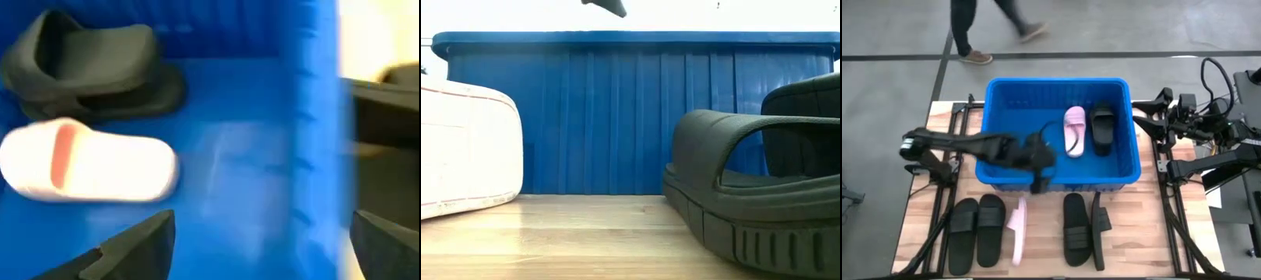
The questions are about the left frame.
Jaw opening for the black slide seen at (x=85, y=60)? Answer in centimetres. Leave out the unit. 11.8
In this picture, how far from the camera is the black slide seen at (x=85, y=60)? Answer in centimetres. Leave out the unit. 34.5
Can you tell how far the pink slide seen at (x=85, y=167) is from the camera? Answer in centimetres. Leave out the unit. 33.8
So how long's the black slide seen at (x=85, y=60)? Answer in centimetres. Leave out the unit. 22.0
